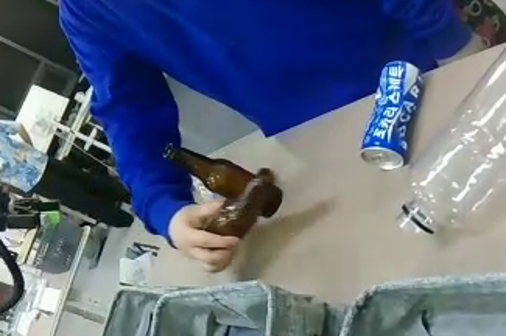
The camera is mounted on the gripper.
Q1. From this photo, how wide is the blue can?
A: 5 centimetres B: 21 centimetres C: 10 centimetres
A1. A

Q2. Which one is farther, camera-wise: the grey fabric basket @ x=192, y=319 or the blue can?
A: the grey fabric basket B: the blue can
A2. A

